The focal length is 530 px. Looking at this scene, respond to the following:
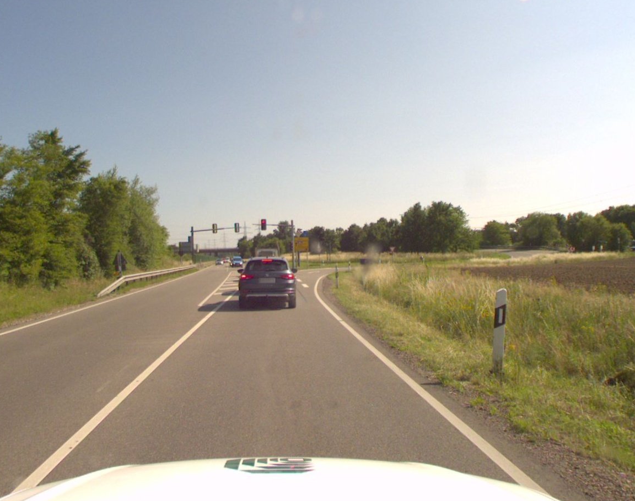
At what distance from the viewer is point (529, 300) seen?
1246 centimetres

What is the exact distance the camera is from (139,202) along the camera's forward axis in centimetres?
4435

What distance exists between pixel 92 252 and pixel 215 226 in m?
48.4

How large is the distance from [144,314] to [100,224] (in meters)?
21.0

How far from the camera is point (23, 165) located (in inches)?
818

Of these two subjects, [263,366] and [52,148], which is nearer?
[263,366]

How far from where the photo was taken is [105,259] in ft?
109

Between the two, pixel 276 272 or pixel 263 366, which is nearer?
pixel 263 366

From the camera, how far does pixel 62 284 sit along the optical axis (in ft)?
78.6

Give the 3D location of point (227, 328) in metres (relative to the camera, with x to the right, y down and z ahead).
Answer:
(-2.04, 1.69, 11.55)

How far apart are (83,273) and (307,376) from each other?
25052mm

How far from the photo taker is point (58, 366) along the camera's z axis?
24.3ft

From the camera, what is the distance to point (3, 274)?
18862mm

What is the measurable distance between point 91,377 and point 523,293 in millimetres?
11249

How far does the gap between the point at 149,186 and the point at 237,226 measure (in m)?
31.4

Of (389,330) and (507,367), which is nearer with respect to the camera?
(507,367)

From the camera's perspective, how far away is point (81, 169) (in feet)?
83.5

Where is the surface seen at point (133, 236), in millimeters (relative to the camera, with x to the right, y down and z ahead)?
(-16210, -1208, 44924)

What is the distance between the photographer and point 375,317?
44.2 ft

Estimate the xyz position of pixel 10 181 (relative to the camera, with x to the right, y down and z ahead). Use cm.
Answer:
(-1237, -271, 2015)

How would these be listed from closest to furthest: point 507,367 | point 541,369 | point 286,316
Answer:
1. point 507,367
2. point 541,369
3. point 286,316

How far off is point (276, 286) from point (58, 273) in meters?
12.7

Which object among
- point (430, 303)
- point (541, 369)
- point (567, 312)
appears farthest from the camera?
point (430, 303)
